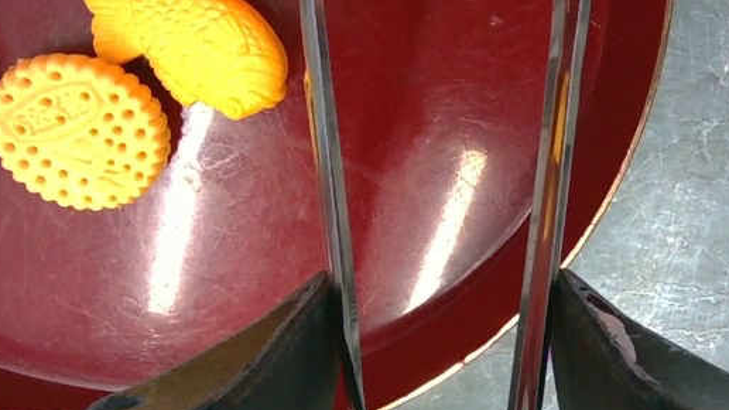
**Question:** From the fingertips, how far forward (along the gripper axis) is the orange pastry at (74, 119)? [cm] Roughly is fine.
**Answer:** About 5 centimetres, forward only.

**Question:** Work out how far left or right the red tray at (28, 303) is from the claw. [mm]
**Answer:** My estimate is 139 millimetres to the left.

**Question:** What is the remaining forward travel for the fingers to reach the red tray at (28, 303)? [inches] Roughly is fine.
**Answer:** 1 inch in the pointing direction.

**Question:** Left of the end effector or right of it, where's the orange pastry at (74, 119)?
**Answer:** From what I can see, left.

